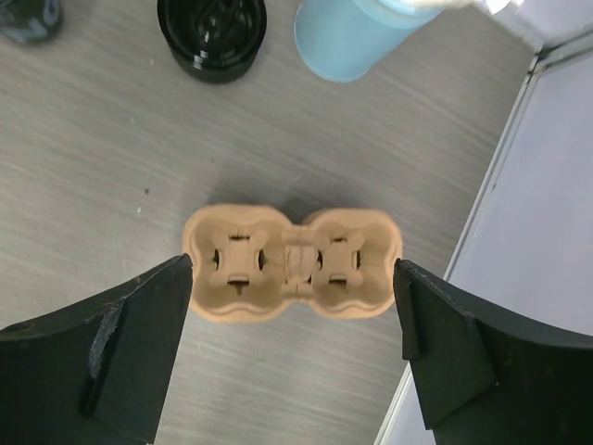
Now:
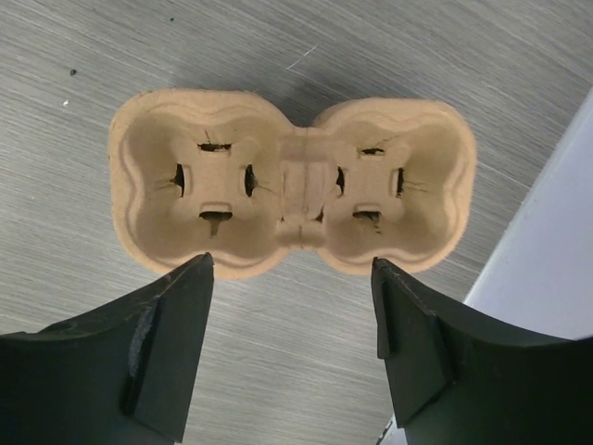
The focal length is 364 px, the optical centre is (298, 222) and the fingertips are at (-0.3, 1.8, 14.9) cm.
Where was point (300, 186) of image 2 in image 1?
[298, 261]
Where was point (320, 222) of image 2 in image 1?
[309, 283]
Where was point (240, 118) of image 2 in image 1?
[259, 220]
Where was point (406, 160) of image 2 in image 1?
[361, 245]
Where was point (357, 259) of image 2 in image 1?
[334, 307]
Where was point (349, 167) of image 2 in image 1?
[325, 250]
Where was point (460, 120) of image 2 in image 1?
[389, 221]
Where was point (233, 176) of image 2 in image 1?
[251, 256]
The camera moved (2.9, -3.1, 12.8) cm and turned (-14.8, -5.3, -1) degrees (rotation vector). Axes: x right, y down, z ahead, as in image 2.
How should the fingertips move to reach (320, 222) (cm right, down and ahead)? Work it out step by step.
Same point in image 1: (309, 283)
Lens distortion: small
With the camera's turn undone = (309, 283) rotated by (14.8, 5.3, 1) degrees = (343, 189)
Shift in y = 189 - 222 = -33 px
Pixels from centre = 189 - 222 = -33 px
Depth = (focal length × move down - pixels from centre × move ahead) / shift = (364 × (-3.1) - (-33) × 12.8) / (-33) = (-1128.4 - (-422.4)) / (-33) = -706 / (-33) = 21.4 cm
Right of the camera = (x - centre x) × depth / focal length = (320 - 298) × 21.4 / 364 = 1.3 cm
Down from the camera = (y - centre y) × depth / focal length = (222 - 222) × 21.4 / 364 = 0.0 cm
Offset = (right, down, depth) - fingertips = (1.3, 0.0, 21.4) - (-0.3, 1.8, 14.9) = (1.6, -1.8, 6.5) cm
Would the fingertips close on that exact spot? no
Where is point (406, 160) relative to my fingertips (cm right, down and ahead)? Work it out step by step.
Same point in image 1: (361, 245)
Lens distortion: small
With the camera's turn undone = (361, 245) rotated by (14.8, 5.3, 1) degrees = (398, 151)
Shift in y = 151 - 160 = -9 px, too small to triangulate
Depth ≈ 24.6 cm
Right of the camera = (x - centre x) × depth / focal length = (406 - 298) × 24.6 / 364 = 7.3 cm
Down from the camera = (y - centre y) × depth / focal length = (160 - 222) × 24.6 / 364 = -4.2 cm
Offset = (right, down, depth) - fingertips = (7.3, -4.2, 24.6) - (-0.3, 1.8, 14.9) = (7.6, -6.0, 9.7) cm
Would the fingertips close on that exact spot? no
